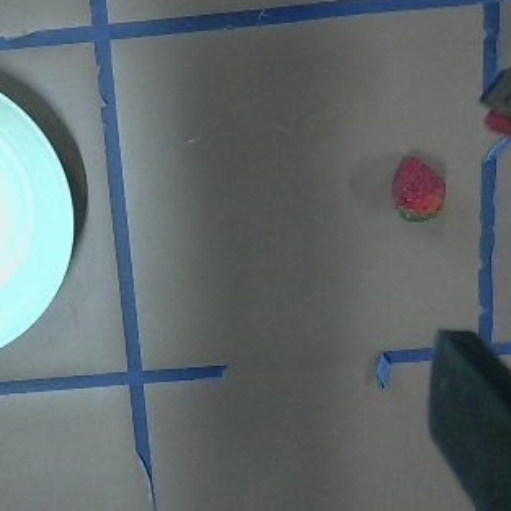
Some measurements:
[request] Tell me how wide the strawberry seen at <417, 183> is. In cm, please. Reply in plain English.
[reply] The width of the strawberry seen at <417, 183> is 3.3 centimeters.
